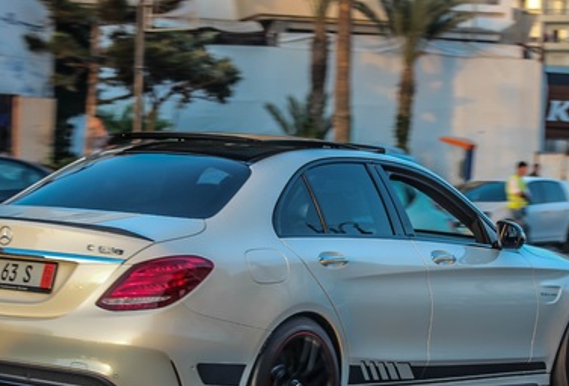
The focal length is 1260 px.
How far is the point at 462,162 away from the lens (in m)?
46.1

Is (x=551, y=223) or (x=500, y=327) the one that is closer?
(x=500, y=327)

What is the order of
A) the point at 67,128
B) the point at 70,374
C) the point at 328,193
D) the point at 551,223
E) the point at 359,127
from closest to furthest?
the point at 70,374 < the point at 328,193 < the point at 551,223 < the point at 67,128 < the point at 359,127

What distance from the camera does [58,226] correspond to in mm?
5405

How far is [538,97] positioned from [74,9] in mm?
22653

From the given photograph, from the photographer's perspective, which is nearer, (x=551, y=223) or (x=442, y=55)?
(x=551, y=223)

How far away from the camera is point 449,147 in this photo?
154 feet

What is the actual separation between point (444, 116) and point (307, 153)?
41291 millimetres

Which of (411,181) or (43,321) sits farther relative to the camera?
(411,181)

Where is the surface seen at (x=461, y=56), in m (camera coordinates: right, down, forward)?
(6.61, -5.12, 47.21)

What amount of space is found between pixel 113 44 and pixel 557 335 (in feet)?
95.2

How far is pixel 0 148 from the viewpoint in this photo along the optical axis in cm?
2910

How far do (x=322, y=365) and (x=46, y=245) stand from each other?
1.40 metres

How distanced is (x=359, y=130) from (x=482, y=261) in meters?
39.1

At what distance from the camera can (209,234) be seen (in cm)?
545

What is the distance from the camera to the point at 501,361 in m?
7.04

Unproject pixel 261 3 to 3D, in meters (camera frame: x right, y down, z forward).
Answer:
(-0.80, -6.70, 44.46)

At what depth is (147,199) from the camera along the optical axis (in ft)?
19.0

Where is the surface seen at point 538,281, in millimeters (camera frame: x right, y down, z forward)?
(1470, 512, 7310)

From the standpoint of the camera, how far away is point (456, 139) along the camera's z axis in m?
46.7

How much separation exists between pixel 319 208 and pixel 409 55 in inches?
1453

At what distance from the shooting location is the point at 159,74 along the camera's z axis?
3783cm

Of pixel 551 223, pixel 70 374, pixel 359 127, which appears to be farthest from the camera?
pixel 359 127
